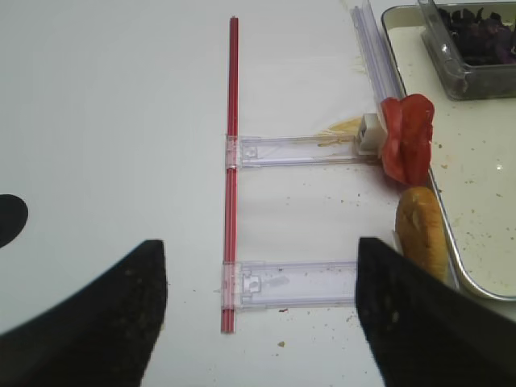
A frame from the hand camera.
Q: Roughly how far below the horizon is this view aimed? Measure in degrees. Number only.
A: 59
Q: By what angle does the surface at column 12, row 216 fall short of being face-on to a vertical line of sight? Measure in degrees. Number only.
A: 2
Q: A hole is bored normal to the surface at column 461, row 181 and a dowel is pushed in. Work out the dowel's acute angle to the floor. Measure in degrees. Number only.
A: 89
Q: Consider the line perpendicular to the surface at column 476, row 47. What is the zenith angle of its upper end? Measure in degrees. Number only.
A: 18
